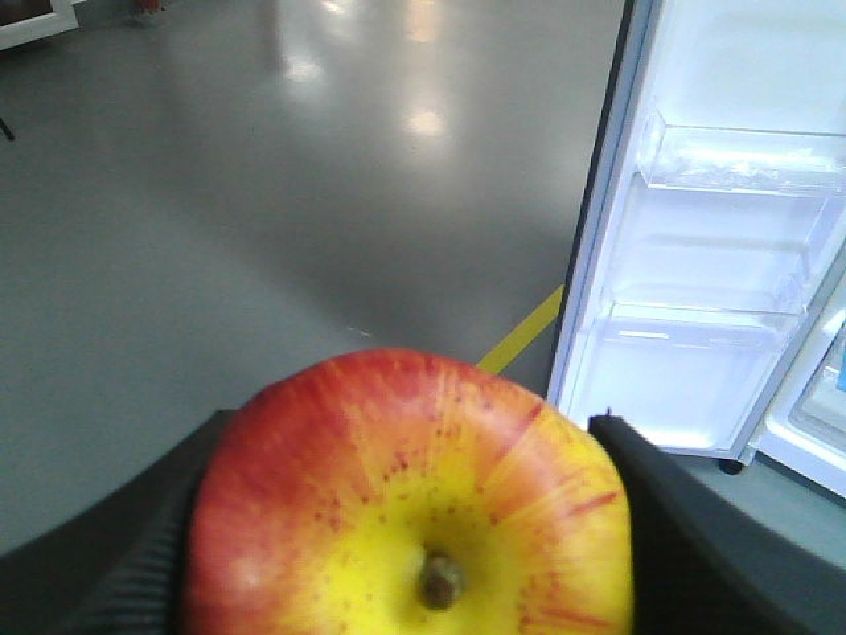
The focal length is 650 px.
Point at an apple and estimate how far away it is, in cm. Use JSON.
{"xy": [411, 502], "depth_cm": 9.0}
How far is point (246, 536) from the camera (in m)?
0.09
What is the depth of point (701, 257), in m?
0.98
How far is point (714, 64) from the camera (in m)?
0.79
